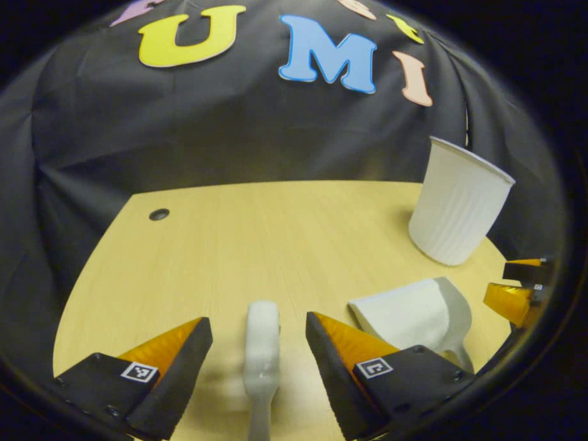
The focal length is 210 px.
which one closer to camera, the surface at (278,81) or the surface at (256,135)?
the surface at (278,81)
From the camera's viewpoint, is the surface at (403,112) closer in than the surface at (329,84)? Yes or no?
no
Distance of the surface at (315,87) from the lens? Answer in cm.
38.3cm
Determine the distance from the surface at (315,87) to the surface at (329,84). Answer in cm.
3.7cm
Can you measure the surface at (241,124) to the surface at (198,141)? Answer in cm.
10.9cm
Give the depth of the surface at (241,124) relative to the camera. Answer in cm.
40.9cm
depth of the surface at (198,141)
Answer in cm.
40.6cm
